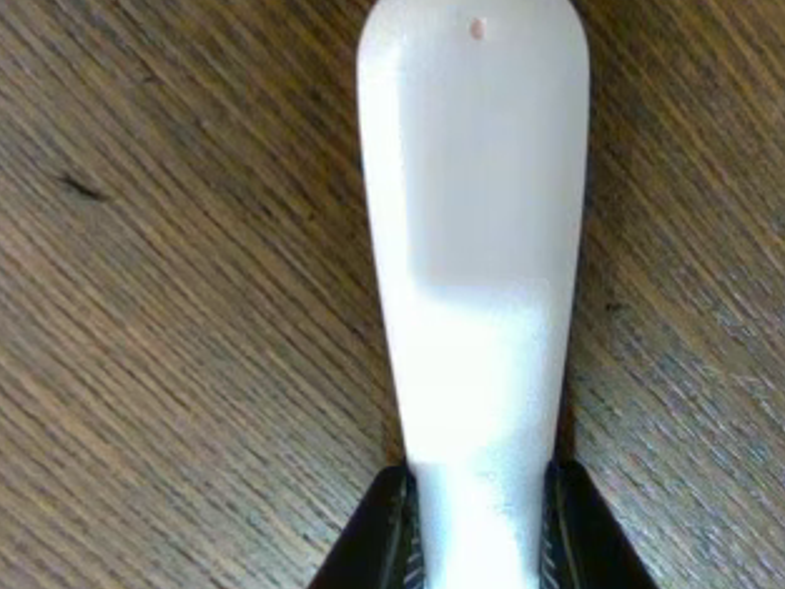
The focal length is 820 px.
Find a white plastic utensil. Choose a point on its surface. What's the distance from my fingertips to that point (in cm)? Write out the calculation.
Where the fingertips would meet: pixel (481, 505), depth ~ 9.5 cm
White plastic utensil: pixel (472, 43), depth ~ 7.5 cm
Forward = object depth - fingertip depth = 7.5 - 9.5 = -2.0 cm
Right of the fingertips ~ -0.1 cm
Down from the fingertips ~ -5.0 cm
Straight-line distance = sqrt(forward**2 + right**2 + down**2) = sqrt((-2.0)**2 + (-0.1)**2 + (-5.0)**2) = 5.4 cm
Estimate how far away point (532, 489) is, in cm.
9.3
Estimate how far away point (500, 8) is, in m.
0.07
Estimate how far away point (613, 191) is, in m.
0.09
